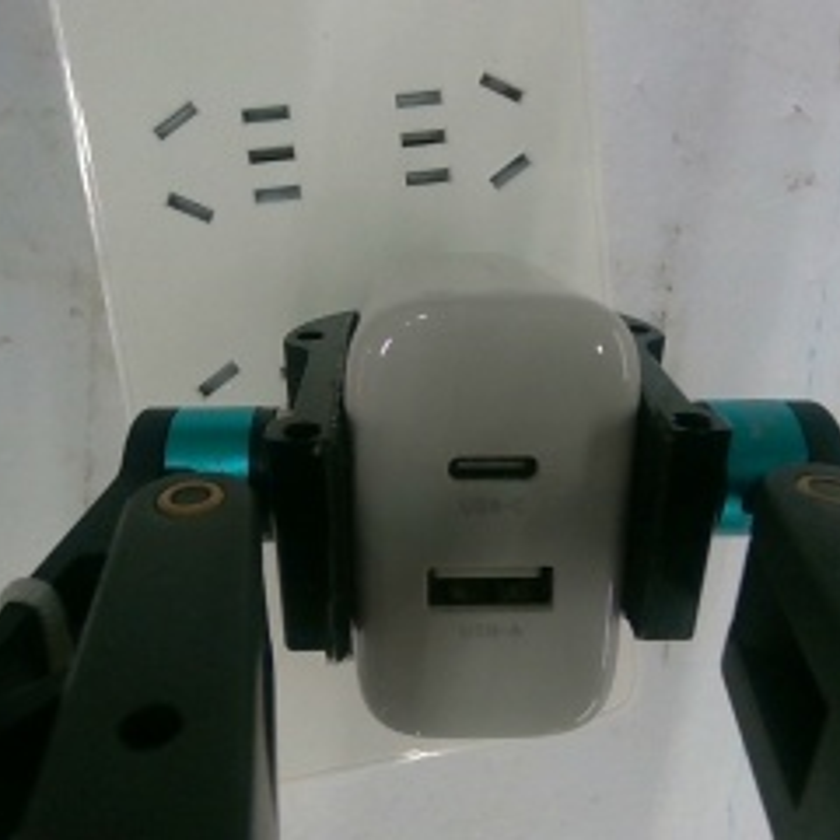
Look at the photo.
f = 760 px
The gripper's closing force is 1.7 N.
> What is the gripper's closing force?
The gripper's closing force is 1.7 N.
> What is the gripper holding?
A white USB charger
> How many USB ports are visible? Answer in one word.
Two
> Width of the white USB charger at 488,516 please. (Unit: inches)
1.3 in
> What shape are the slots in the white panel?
Small thin rectangles
